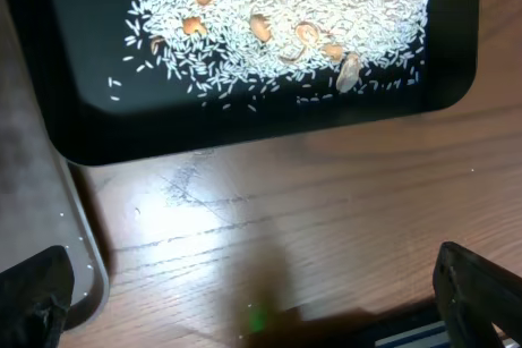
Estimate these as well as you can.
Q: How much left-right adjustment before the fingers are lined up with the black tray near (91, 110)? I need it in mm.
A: 109 left
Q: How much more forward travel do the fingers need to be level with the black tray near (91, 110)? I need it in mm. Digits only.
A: 170
